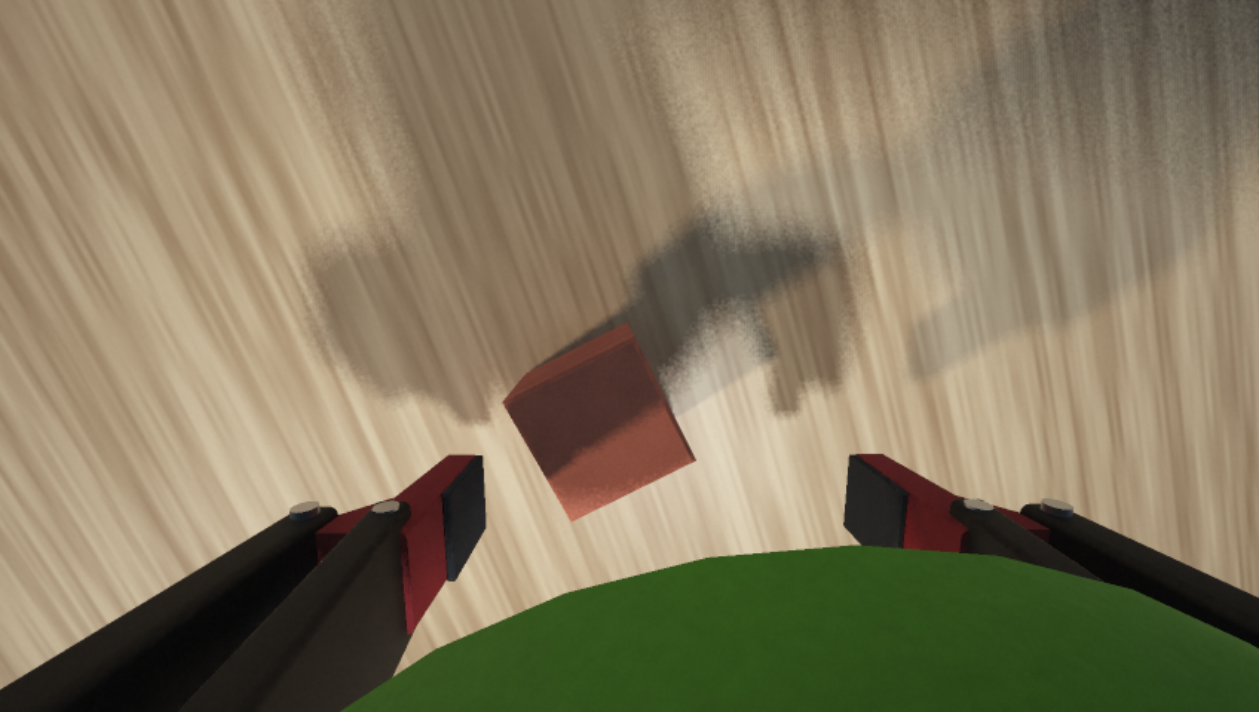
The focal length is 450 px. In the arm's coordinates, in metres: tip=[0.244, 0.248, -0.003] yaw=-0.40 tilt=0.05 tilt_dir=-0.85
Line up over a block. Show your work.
Block: at (597, 423)
Where the gripper would land: (649, 432)
Gap right in the image ≈ -0.018 m
Gap up in the image ≈ 0.017 m
Image right, in the arm's axes = (cos(yaw), sin(yaw)) = (cos(-0.40), sin(-0.40)) = (0.921, -0.389)
Image up, in the arm's axes = (-sin(yaw), cos(yaw)) = (0.389, 0.921)
Move = gap right × image right + gap up × image up = -0.018 × (0.921, -0.389) + 0.017 × (0.389, 0.921) = (-0.010, 0.023) m
Target = tip + move = (0.244, 0.248) + (-0.010, 0.023) = (0.234, 0.271) m
Distance to move = √((-0.010)² + 0.023²) = 0.025 m
Lined up already (within 0.02 m)? 0.025 ≥ 0.02, so no
